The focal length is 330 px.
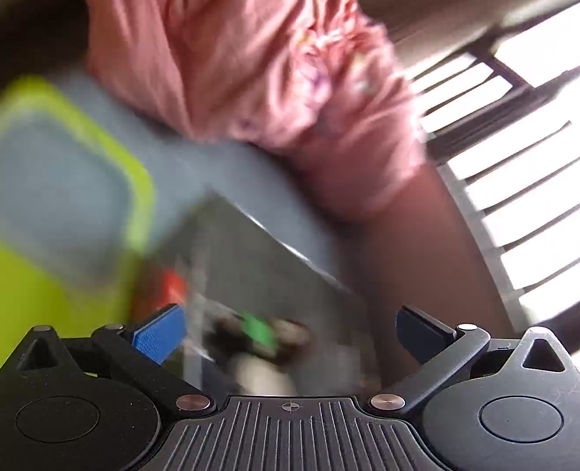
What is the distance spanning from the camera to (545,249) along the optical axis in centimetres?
64.5

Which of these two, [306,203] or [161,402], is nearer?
[161,402]

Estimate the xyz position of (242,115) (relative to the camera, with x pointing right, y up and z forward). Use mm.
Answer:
(-73, 182, 481)

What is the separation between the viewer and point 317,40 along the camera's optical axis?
0.60 metres

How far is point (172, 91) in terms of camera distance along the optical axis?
0.44 meters

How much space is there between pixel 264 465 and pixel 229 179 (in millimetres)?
604

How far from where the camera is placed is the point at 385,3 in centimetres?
114.7

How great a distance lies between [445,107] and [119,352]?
125.6cm

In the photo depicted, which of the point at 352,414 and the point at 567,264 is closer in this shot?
the point at 352,414

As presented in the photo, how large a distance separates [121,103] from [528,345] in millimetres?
545

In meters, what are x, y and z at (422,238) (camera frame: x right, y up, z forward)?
(0.345, -0.009, 0.817)

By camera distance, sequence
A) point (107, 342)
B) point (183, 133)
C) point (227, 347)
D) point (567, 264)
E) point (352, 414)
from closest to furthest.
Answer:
point (352, 414), point (107, 342), point (227, 347), point (183, 133), point (567, 264)

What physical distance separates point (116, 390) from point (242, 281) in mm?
457

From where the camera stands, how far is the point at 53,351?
71mm

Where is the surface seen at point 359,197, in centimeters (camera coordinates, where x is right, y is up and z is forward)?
(17.4, 9.6, 82.3)

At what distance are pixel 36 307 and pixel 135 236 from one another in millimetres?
160

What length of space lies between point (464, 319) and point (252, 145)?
2.085ft

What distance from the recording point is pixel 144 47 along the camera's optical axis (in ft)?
1.28

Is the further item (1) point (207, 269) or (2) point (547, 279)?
(2) point (547, 279)

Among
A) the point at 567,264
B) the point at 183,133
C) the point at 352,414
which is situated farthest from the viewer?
the point at 567,264

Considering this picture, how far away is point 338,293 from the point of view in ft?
2.58

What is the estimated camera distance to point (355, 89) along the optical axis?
0.69 m

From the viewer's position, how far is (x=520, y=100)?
32.95 inches
